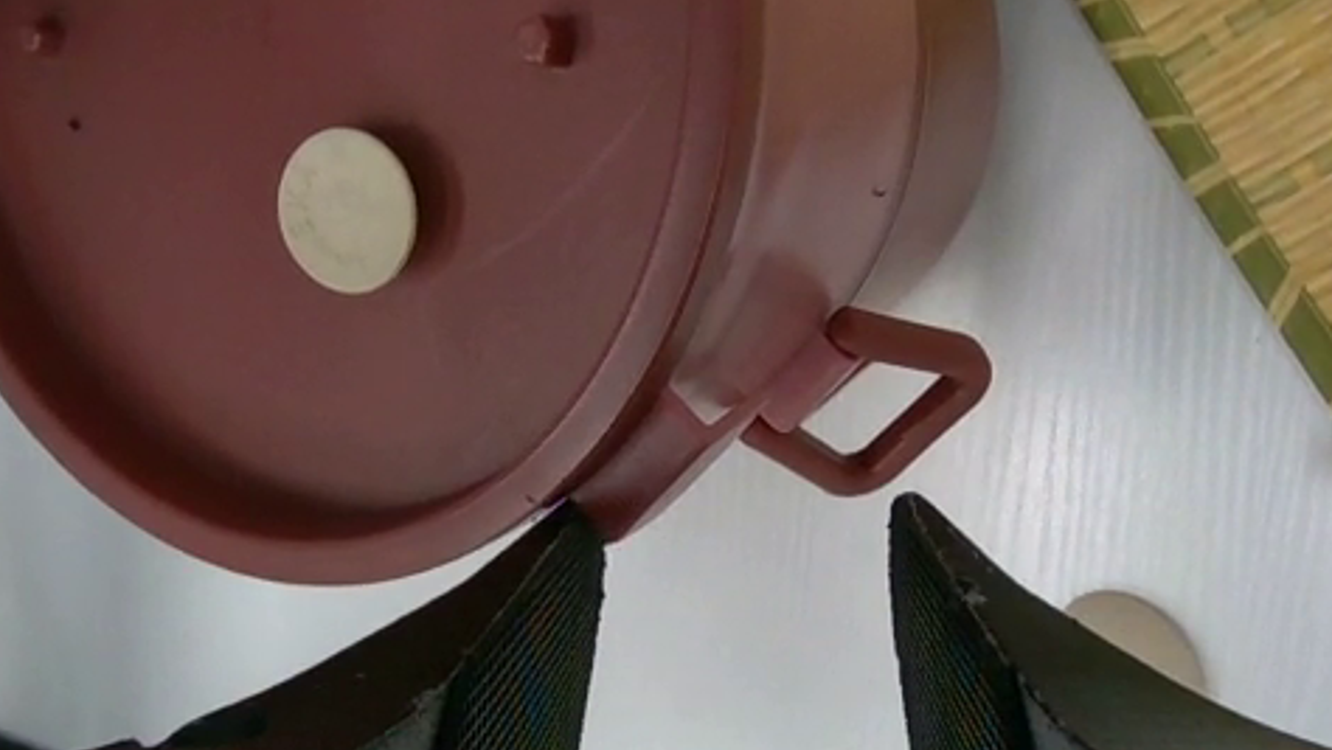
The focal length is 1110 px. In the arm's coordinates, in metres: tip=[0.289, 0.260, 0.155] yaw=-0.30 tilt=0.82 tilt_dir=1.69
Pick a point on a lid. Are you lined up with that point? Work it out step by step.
Lid: at (307, 110)
Going straight down, the gripper lands at: (876, 422)
Gap right in the picture: about -0.054 m
Gap up in the picture: about 0.052 m
Picture right, in the arm's axes = (cos(yaw), sin(yaw)) = (cos(-0.30), sin(-0.30)) = (0.955, -0.296)
Picture up, in the arm's axes = (-sin(yaw), cos(yaw)) = (0.296, 0.955)
Move = gap right * picture right + gap up * picture up = -0.054 * (0.955, -0.296) + 0.052 * (0.296, 0.955) = (-0.036, 0.066) m
Target = tip + move = (0.289, 0.260) + (-0.036, 0.066) = (0.253, 0.326) m
Length of the move = sqrt((-0.036)^2 + 0.066^2) = 0.075 m
Lined up (within 0.02 m)? 0.075 >= 0.02, so no
